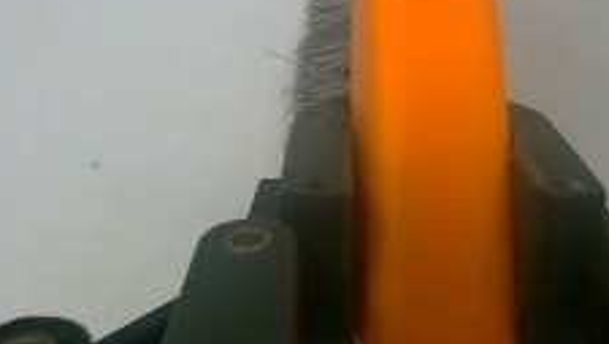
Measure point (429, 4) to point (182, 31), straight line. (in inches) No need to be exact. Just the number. 4
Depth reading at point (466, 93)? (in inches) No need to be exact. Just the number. 3
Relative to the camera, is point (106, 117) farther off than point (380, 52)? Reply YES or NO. YES
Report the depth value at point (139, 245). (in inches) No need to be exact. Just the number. 6
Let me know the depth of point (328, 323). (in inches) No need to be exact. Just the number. 3
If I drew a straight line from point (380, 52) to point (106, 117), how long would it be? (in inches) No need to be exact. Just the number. 5
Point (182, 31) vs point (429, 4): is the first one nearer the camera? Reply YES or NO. NO
